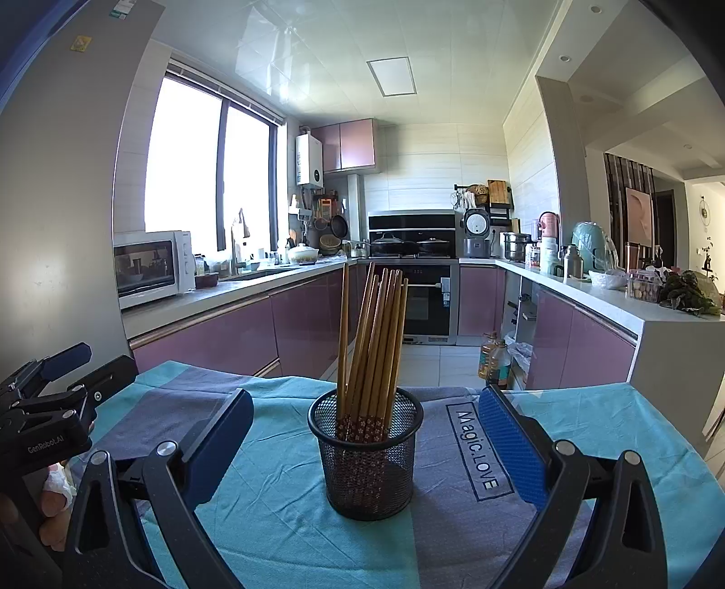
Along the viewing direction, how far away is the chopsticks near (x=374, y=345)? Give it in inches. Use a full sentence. The chopsticks near (x=374, y=345) lies at roughly 9.5 in from the camera.
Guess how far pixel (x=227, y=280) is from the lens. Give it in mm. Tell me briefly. The depth of pixel (x=227, y=280) is 1376 mm.
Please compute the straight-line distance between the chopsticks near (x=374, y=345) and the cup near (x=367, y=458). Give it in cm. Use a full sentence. The direct distance between the chopsticks near (x=374, y=345) and the cup near (x=367, y=458) works out to 10.1 cm.
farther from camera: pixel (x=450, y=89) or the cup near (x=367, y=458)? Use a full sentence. Of the two, pixel (x=450, y=89) and the cup near (x=367, y=458), the farther is pixel (x=450, y=89).
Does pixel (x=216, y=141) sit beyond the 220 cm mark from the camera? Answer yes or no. No
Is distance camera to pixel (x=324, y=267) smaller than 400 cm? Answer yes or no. Yes
